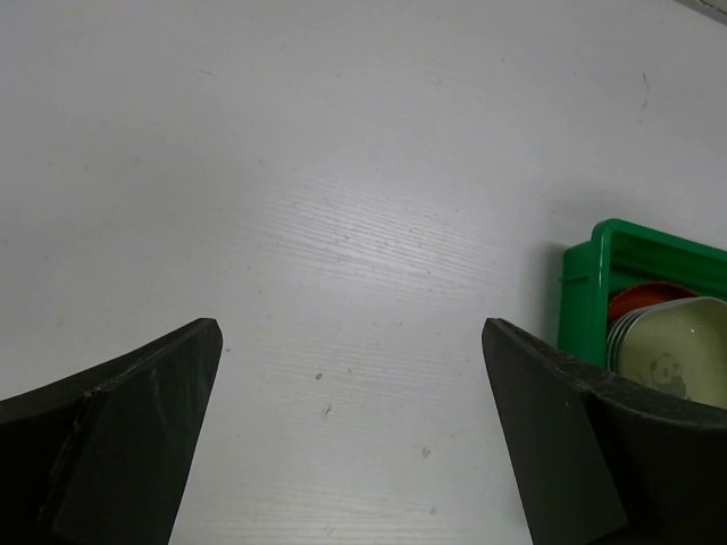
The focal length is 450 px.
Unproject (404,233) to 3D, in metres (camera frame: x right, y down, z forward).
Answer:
(0.032, -0.039, 0.376)

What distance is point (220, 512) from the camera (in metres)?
0.308

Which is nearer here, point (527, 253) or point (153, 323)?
point (153, 323)

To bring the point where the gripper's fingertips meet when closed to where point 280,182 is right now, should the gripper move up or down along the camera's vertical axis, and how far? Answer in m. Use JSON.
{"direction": "up", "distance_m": 0.092}

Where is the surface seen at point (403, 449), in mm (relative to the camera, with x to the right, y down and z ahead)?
(30, 135, 353)

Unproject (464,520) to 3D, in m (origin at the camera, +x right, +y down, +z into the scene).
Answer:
(0.080, 0.198, 0.361)

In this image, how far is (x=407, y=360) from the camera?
36.2cm

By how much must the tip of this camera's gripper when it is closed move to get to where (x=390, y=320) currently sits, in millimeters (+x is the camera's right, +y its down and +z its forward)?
(25, 18, 213)

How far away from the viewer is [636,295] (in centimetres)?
41.2

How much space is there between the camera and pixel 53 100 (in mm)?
309

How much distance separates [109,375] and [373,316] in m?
0.271

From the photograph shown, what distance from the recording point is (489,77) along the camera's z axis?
16.69 inches

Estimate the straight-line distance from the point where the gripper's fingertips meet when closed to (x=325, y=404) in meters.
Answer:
0.207

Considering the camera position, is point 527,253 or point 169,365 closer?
point 169,365

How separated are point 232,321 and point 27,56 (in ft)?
0.766

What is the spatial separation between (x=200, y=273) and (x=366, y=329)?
13.3 centimetres

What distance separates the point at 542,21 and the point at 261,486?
0.507m

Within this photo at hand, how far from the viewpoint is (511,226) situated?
0.410m

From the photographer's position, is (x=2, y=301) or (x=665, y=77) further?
(x=665, y=77)

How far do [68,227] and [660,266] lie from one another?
0.504 metres

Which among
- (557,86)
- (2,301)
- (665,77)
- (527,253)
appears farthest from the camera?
(665,77)

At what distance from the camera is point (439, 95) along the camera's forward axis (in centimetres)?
40.4

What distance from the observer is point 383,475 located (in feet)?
1.133

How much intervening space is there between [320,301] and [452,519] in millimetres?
207

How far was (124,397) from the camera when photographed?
0.305 ft

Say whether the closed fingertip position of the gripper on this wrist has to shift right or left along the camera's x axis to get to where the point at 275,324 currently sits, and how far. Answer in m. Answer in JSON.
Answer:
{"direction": "left", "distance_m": 0.063}

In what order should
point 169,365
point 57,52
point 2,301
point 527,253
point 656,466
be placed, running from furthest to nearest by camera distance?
point 527,253 > point 57,52 > point 2,301 > point 169,365 > point 656,466
